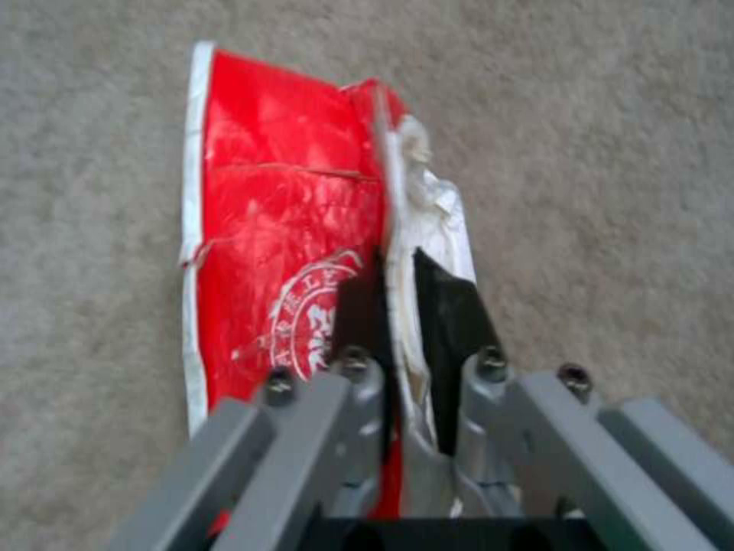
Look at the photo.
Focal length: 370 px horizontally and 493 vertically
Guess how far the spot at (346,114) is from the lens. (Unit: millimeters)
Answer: About 133mm from the camera.
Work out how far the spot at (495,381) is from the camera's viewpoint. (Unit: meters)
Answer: The spot at (495,381) sits about 0.085m away.
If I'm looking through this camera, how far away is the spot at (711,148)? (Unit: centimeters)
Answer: 17.1cm from the camera.
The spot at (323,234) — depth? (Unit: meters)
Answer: I'd say 0.125m.
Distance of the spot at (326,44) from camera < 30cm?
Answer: yes
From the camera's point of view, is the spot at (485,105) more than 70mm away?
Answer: yes
